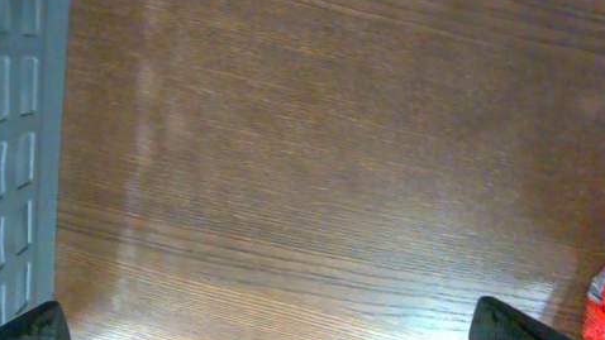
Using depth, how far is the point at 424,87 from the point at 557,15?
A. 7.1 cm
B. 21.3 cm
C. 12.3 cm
A

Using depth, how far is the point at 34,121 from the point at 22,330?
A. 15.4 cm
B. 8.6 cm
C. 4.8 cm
A

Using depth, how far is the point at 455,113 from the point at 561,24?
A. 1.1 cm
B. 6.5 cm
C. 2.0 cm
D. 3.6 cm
B

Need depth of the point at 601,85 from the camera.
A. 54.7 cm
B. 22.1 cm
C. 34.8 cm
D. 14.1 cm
B

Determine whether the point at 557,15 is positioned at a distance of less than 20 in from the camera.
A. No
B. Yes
B

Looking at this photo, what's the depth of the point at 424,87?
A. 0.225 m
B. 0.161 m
A

